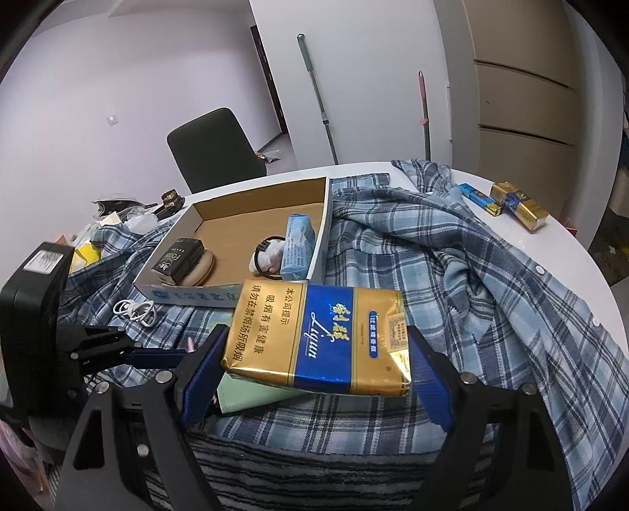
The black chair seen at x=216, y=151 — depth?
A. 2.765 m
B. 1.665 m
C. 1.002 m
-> C. 1.002 m
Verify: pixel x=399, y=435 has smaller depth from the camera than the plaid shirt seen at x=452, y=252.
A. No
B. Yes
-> B. Yes
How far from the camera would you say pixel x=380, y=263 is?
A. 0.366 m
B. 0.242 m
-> B. 0.242 m
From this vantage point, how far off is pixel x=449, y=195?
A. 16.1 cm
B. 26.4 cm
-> B. 26.4 cm
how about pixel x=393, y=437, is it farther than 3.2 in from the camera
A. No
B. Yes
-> B. Yes
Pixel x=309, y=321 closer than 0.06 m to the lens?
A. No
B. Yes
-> A. No
